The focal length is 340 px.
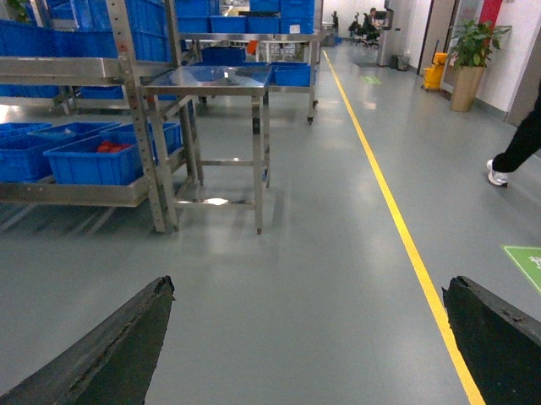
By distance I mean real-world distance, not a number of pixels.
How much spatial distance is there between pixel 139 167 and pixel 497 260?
1.861 m

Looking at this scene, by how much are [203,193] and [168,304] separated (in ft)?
7.406

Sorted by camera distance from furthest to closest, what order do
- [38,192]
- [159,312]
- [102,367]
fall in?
[38,192], [159,312], [102,367]

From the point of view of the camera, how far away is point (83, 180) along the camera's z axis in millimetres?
1582

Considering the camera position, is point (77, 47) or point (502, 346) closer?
point (502, 346)

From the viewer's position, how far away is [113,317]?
0.080 meters

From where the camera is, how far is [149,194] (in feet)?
5.677

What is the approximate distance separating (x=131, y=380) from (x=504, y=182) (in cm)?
287.6

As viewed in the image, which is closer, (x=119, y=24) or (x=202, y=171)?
(x=119, y=24)

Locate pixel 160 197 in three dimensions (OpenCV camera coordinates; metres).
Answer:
(-0.604, -0.066, 1.779)

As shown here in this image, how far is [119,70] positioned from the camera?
1.404m

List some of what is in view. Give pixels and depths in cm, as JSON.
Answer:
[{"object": "green floor marking", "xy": [526, 262], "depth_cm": 167.0}]

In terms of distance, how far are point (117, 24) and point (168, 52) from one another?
728mm

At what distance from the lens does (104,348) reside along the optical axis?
0.229 ft

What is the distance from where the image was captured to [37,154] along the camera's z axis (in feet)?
5.443

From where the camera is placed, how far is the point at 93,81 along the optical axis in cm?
132.0

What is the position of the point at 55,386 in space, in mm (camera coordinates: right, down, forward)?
(-40, 32, 61)

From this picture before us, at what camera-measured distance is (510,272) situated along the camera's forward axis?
160.5cm
